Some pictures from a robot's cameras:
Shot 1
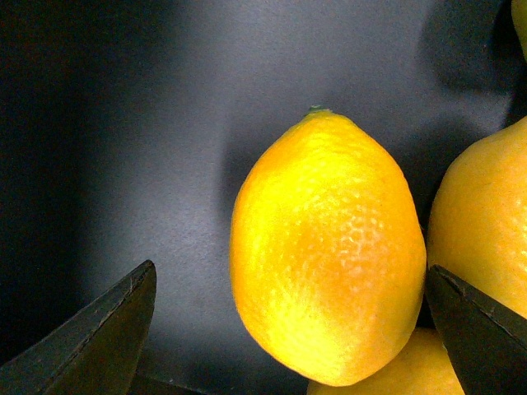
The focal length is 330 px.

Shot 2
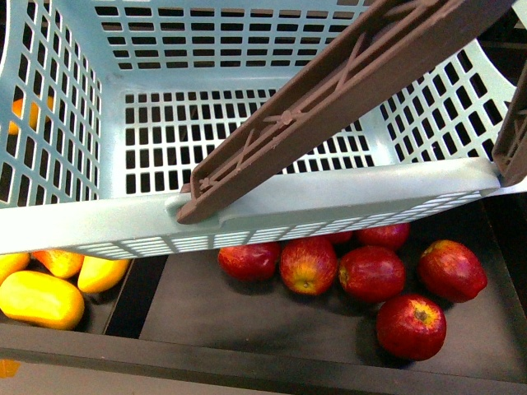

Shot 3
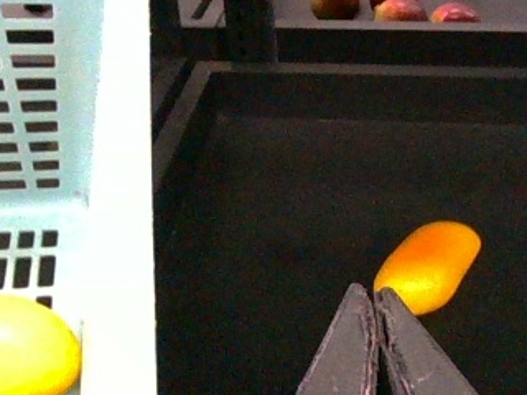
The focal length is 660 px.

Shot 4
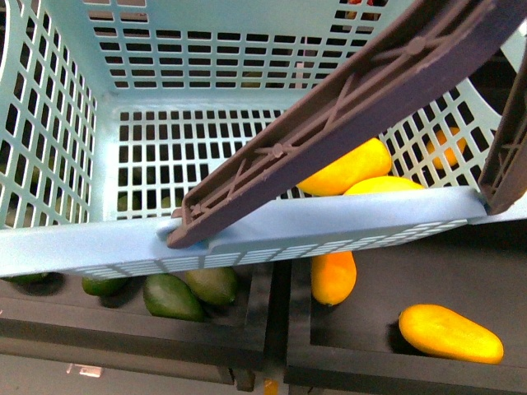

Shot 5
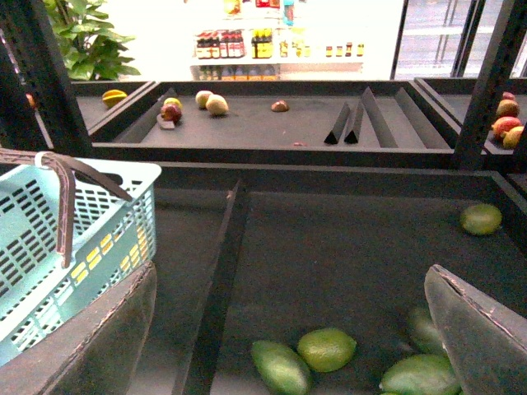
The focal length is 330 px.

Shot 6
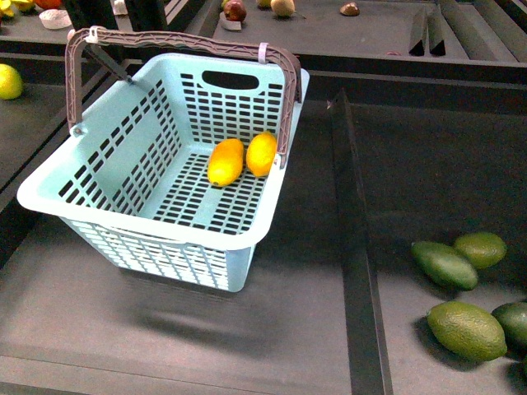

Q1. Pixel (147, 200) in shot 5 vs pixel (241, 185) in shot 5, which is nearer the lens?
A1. pixel (147, 200) in shot 5

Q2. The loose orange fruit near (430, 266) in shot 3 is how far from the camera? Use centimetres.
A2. about 60.2 centimeters

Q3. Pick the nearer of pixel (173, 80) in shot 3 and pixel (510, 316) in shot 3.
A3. pixel (510, 316) in shot 3

